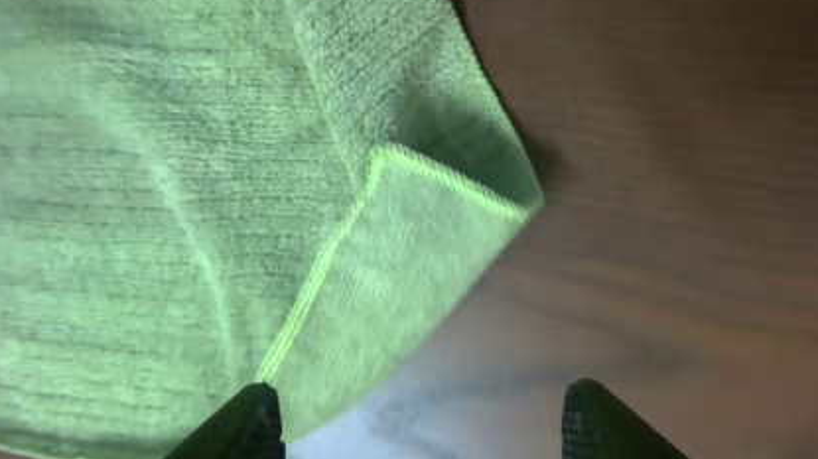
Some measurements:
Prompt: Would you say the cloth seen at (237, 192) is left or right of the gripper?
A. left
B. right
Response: A

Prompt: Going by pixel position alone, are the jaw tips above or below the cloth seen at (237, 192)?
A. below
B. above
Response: A

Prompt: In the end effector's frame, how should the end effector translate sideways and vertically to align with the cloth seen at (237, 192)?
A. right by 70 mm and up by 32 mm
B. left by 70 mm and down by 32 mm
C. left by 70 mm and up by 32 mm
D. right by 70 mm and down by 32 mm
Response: B

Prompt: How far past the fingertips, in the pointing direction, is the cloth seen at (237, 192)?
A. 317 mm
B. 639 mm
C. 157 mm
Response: C

